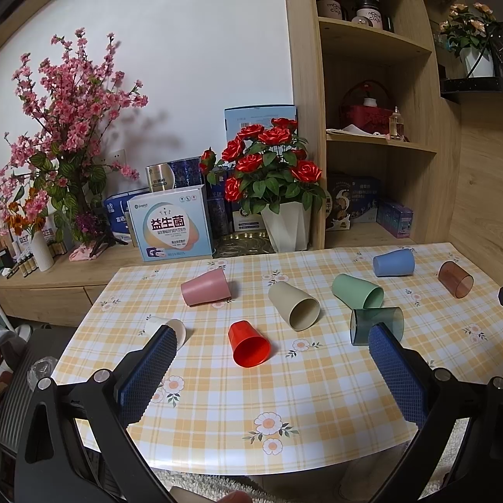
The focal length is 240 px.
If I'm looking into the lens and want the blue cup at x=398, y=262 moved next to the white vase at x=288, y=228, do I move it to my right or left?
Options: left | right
right
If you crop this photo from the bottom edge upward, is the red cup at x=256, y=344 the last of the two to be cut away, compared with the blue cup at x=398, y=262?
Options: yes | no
no
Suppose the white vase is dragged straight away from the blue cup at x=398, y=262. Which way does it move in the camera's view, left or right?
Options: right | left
left
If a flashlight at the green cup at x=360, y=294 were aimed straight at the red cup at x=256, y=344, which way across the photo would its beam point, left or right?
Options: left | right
left
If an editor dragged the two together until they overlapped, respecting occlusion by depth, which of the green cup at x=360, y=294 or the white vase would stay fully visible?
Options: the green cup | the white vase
the green cup
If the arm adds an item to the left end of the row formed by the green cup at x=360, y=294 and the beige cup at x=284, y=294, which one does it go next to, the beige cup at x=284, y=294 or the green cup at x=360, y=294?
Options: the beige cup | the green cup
the beige cup
